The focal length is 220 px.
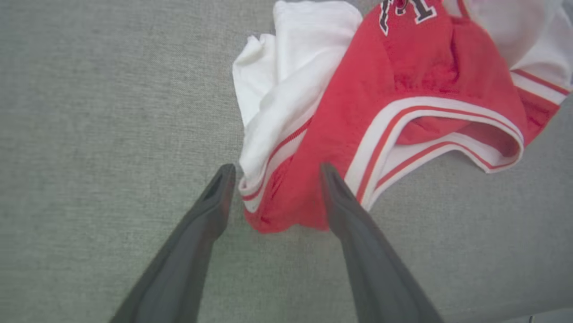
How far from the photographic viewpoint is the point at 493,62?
14.3 centimetres

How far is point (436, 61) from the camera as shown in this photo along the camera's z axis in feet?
0.463

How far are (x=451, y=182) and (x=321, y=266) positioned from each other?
0.374ft

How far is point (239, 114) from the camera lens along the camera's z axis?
0.139m

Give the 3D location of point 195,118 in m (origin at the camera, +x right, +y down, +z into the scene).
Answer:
(-0.054, -0.022, 0.133)

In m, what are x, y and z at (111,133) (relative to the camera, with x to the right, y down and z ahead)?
(-0.099, -0.012, 0.123)

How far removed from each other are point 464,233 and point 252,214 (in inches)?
6.00

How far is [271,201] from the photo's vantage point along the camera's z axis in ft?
0.388

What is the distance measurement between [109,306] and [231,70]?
149 mm

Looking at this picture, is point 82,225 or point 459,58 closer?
point 82,225

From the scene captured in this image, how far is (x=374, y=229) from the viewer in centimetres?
7.0

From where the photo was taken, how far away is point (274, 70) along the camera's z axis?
142 millimetres

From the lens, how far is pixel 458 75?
145mm

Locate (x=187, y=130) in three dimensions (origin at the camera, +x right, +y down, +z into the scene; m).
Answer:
(-0.058, -0.015, 0.131)

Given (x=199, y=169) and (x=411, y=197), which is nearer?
(x=199, y=169)

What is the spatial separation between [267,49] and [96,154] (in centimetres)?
12.0

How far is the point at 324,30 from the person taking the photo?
14.8cm

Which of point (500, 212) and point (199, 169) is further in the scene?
point (500, 212)

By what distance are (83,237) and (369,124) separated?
0.165 m

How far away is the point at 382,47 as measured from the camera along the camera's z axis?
0.138m

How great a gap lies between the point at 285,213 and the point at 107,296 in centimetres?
10.1
